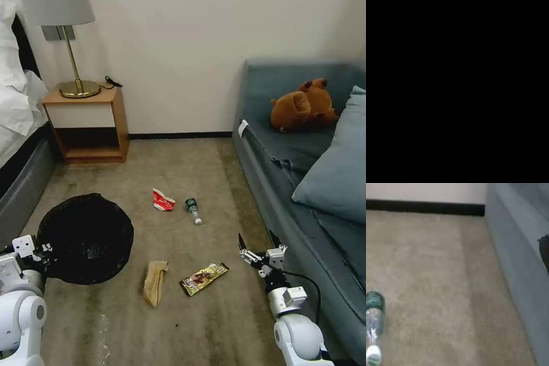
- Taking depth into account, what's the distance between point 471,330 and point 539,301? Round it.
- About 0.19 m.
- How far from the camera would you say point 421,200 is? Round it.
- The depth is 1.31 m.
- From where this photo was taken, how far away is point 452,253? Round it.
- I'd estimate 1.00 m.
